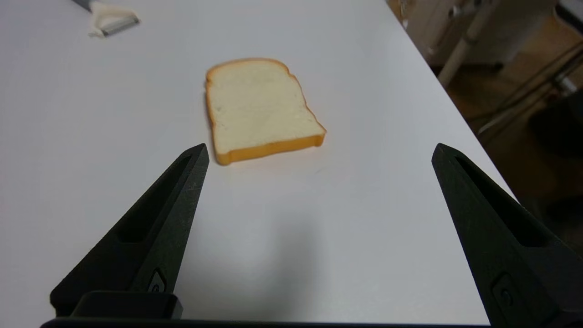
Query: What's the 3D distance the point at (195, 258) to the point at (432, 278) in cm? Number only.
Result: 20.1
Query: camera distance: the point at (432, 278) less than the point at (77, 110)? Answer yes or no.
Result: Yes.
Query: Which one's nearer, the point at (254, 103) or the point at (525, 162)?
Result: point at (254, 103)
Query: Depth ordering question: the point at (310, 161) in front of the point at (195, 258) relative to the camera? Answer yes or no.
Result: No.
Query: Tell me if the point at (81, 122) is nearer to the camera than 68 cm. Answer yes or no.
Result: Yes.
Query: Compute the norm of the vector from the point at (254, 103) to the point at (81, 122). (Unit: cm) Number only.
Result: 18.0
